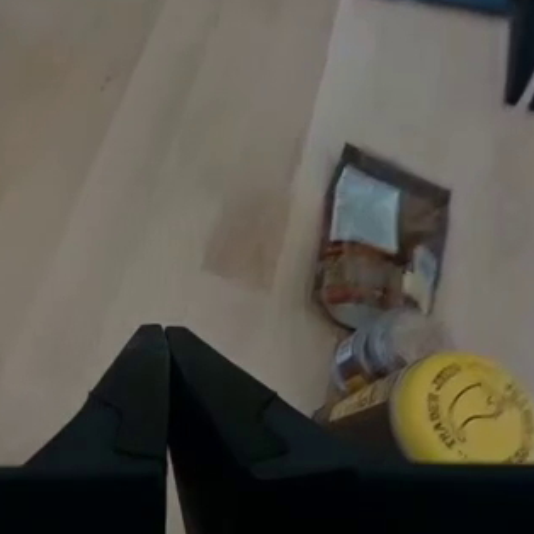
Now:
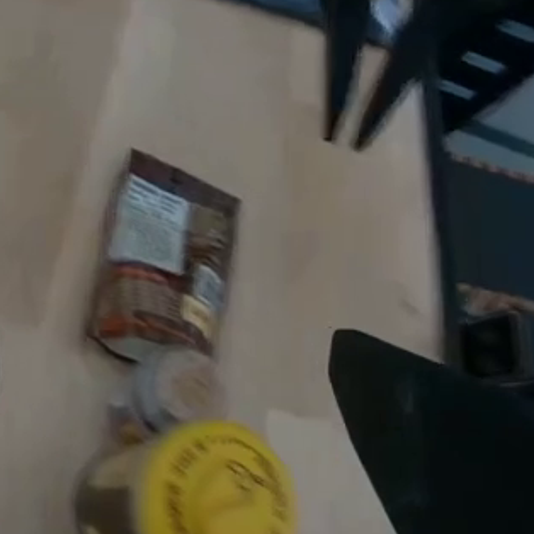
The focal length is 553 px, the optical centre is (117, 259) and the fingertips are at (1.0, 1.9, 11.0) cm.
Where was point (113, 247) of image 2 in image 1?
[334, 228]
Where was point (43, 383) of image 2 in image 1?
[274, 339]
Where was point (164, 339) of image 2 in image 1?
[383, 305]
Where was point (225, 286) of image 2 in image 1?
[438, 264]
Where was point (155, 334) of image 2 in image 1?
[374, 301]
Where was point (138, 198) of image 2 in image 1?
[355, 186]
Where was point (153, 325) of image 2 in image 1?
[374, 295]
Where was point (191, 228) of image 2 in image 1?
[404, 214]
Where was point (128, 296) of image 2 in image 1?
[350, 271]
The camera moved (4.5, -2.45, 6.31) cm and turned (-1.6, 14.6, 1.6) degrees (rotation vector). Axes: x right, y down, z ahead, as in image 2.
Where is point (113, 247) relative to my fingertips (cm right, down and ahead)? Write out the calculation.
Same point in image 1: (334, 228)
Lens distortion: small
Without the rotation = (334, 228) rotated by (1.6, -14.6, -1.6) degrees = (182, 211)
Disparity in x = 182 - 113 = 69 px
Pixels from centre = 182 - 117 = 65 px
Depth = (focal length × move right - pixels from centre × move ahead) / disparity = (553 × 4.5 - 65 × 6.31) / 69 = (2488.5 - 410.15) / 69 = 2078.35 / 69 = 30.1 cm
Right of the camera = (x - centre x) × depth / focal length = (113 - 117) × 30.1 / 553 = -0.2 cm
Down from the camera = (y - centre y) × depth / focal length = (247 - 259) × 30.1 / 553 = -0.7 cm
From the fingertips = (right, down, depth) - fingertips = (-0.2, -0.7, 30.1) - (1.0, 1.9, 11.0) = (-1.2, -2.6, 19.1) cm
Between the fingers? no
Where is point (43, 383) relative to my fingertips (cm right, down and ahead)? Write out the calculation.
Same point in image 1: (274, 339)
Lens distortion: small
Without the rotation = (274, 339) rotated by (1.6, -14.6, -1.6) degrees = (131, 318)
Disparity in x = 131 - 43 = 88 px
Pixels from centre = 131 - 117 = 14 px
Depth = (focal length × move right - pixels from centre × move ahead) / disparity = (553 × 4.5 - 14 × 6.31) / 88 = (2488.5 - 88.34) / 88 = 2400.16 / 88 = 27.3 cm
Right of the camera = (x - centre x) × depth / focal length = (43 - 117) × 27.3 / 553 = -3.7 cm
Down from the camera = (y - centre y) × depth / focal length = (383 - 259) × 27.3 / 553 = 6.1 cm
From the fingertips = (right, down, depth) - fingertips = (-3.7, 6.1, 27.3) - (1.0, 1.9, 11.0) = (-4.7, 4.2, 16.3) cm
Between the fingers? no
